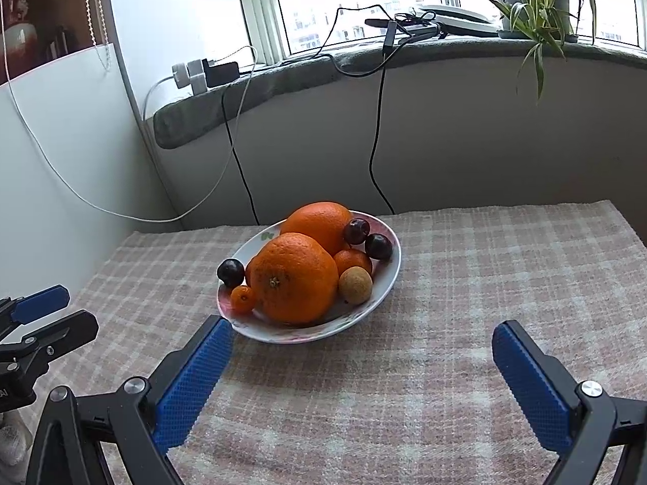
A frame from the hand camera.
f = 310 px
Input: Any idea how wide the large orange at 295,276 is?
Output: Somewhere near 7.0 centimetres.
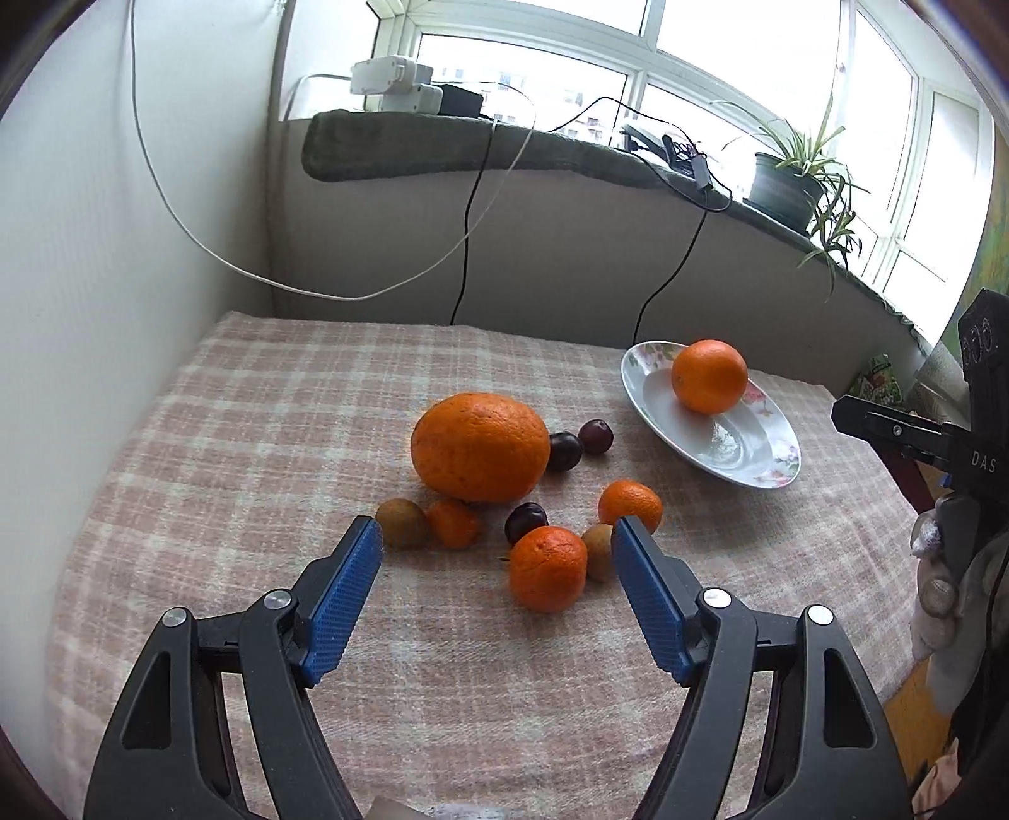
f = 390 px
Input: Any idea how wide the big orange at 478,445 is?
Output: Somewhere near 6.9 centimetres.
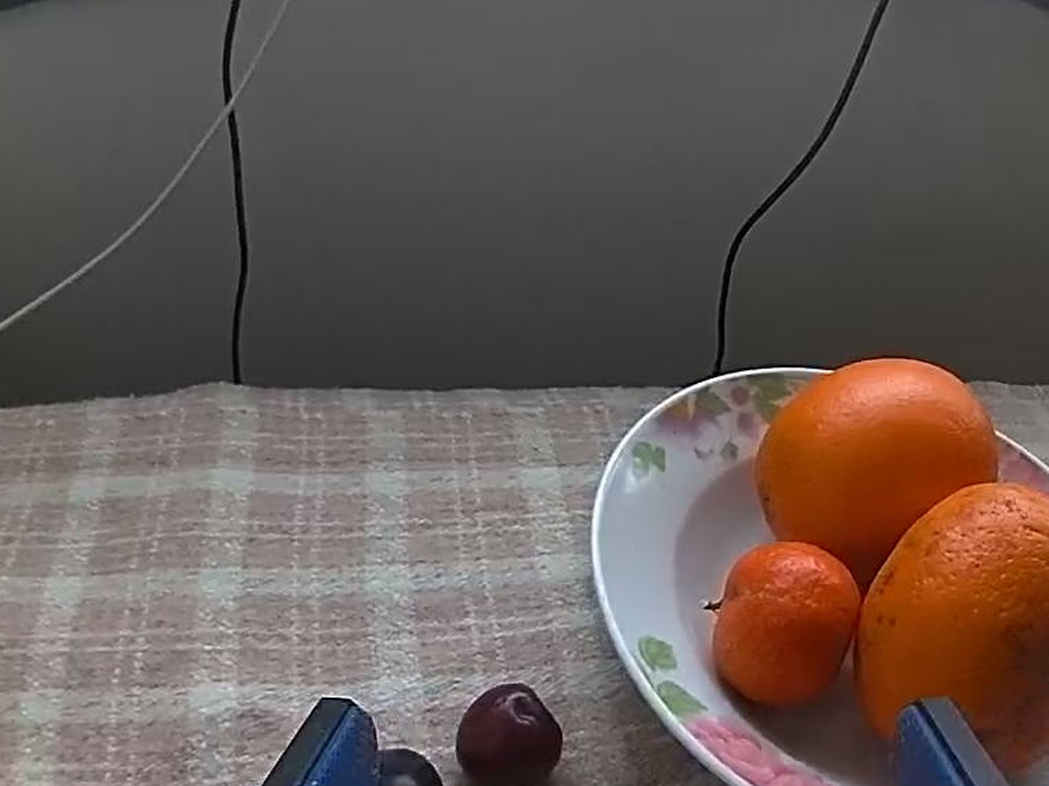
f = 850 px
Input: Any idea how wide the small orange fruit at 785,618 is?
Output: Somewhere near 3.3 centimetres.
